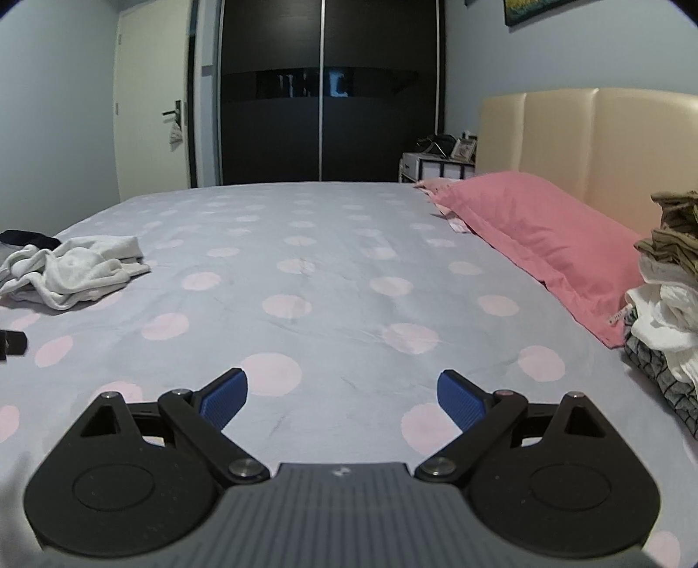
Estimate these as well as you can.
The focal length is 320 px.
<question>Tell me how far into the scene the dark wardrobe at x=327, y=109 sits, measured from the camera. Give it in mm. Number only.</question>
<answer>2148</answer>
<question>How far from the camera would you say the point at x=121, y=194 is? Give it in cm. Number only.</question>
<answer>223</answer>
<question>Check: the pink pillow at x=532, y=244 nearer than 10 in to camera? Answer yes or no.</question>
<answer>No</answer>
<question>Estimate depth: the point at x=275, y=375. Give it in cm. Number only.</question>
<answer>33</answer>
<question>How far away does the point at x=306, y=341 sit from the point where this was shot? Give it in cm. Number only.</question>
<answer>38</answer>
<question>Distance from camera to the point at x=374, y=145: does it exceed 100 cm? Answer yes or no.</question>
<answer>Yes</answer>
